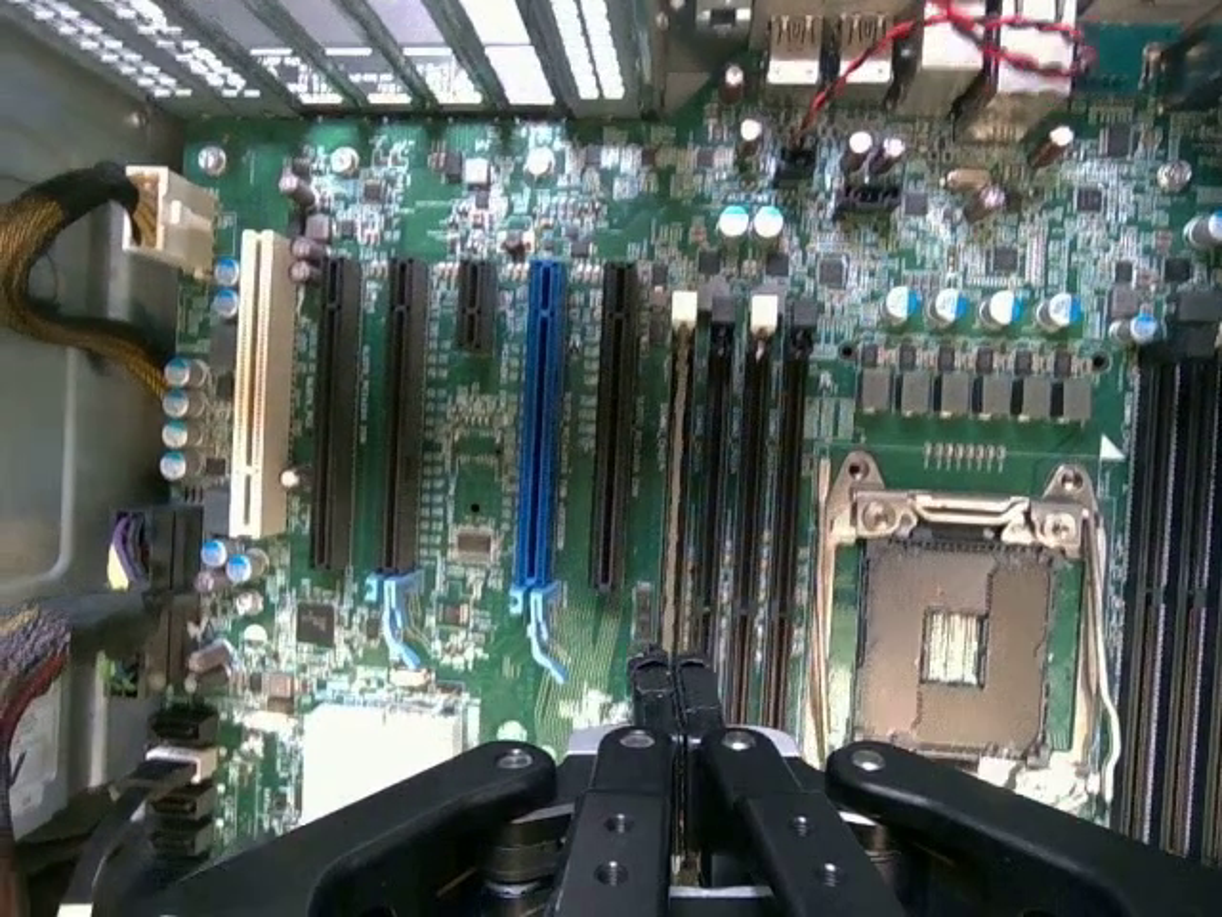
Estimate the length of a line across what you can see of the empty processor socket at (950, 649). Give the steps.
Actual span ≈ 4.8 cm
Edge pixels: (862, 644), (1045, 655)
Span in the image = √((1045 - 862)² + (655 - 644)²) = 183 px
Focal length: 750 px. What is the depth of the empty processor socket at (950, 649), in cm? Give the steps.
Depth = focal length × actual span / span in the image = 750 × 4.8 / 183 = 19.7 cm
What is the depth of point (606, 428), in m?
0.209
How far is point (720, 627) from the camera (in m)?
0.208
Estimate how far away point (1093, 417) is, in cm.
20.0
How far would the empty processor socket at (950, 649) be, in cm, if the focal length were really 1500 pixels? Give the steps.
Depth = focal length × actual span / span in the image = 1500 × 4.8 / 183 = 39.3 cm
